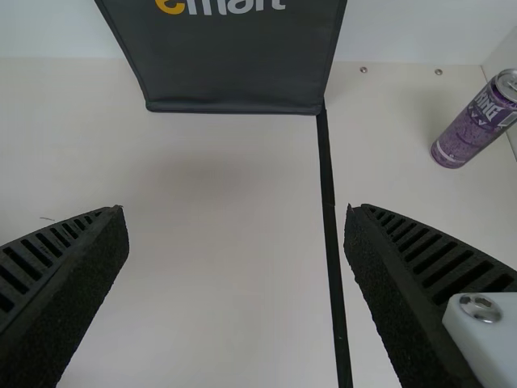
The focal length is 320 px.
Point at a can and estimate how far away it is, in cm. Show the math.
Position in the image: (490, 113)
Edge pixels: (467, 106), (498, 135)
Apparent span = √((498 - 467)² + (135 - 106)²) = 42 px
Real span ≈ 5.5 cm
Distance from the camera = focal length · real span / apparent span = 320 · 5.5 / 42 = 41.9 cm
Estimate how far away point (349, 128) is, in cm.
53.0
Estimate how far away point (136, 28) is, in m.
0.403
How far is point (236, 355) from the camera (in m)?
0.386
